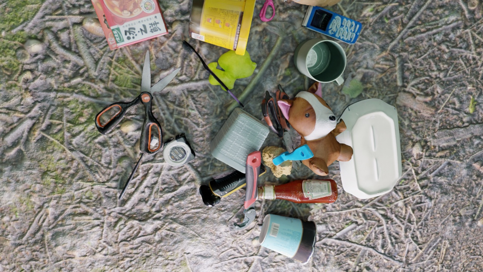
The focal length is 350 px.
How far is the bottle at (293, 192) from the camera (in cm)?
84.4
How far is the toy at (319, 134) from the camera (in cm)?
76.8
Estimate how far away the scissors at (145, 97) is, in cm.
74.6
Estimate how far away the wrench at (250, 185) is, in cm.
79.3
